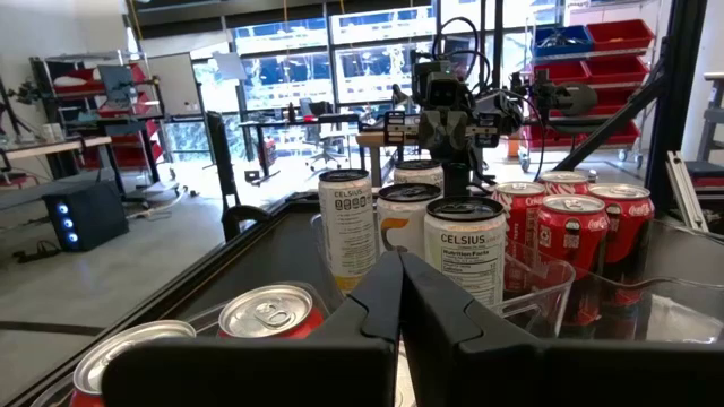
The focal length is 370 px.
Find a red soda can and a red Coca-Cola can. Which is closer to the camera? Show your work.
Red soda can: at (273, 311), depth ≈ 24.3 cm
Red Coca-Cola can: at (563, 182), depth ≈ 43.0 cm
Comparison: 24.3 < 43.0
Closer: red soda can
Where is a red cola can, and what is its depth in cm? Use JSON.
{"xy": [522, 196], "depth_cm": 40.2}
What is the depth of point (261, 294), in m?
0.26
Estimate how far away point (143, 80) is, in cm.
354.7
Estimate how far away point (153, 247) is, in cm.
291.9
